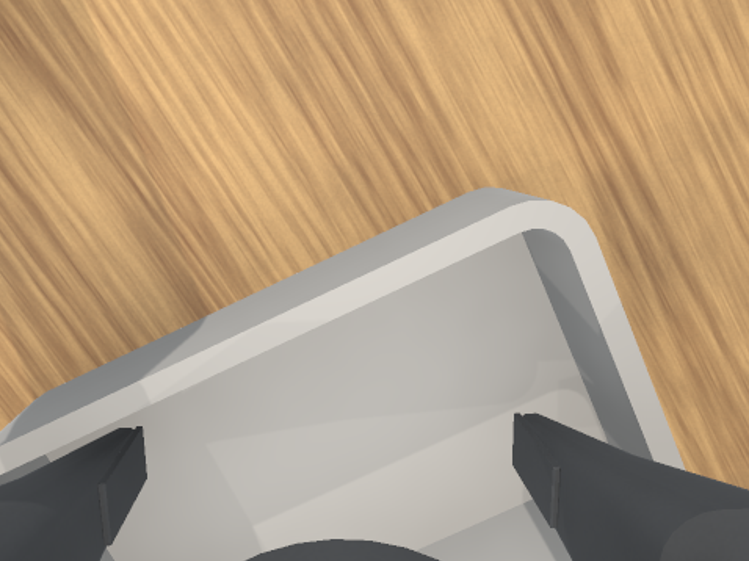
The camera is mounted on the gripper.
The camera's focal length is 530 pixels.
Question: How far ahead, along the approach direction, is the tray near (362, 403) from the gripper fingers in mm? Number only.
Answer: 9

Question: What left-right and up-down translation of the end effector aligns it with the tray near (362, 403), leaving depth alone in mm? Number only. Count right and down as positive.
Answer: [+9, -7]

Question: In the robot's wrist image, does the tool tip move up or down to aim at the surface at (334, 202)?
Answer: up

Question: how to center the jaws on the surface at (168, 234)? left or right, up or down, how much
Measure in mm. Number only. Positive means right and down.
Answer: [-43, -55]

Question: Along the gripper's forward direction, how far do the fingertips have left to the surface at (168, 234) in mm? Number only.
Answer: 11

Question: Work out how far left or right the surface at (193, 557) is from the claw. Measure in mm. Number only. Use signs: + is right.
Answer: -40

Question: Along the approach direction, how far must the gripper still advance to reach the surface at (334, 202) in mm? Number only.
Answer: 11

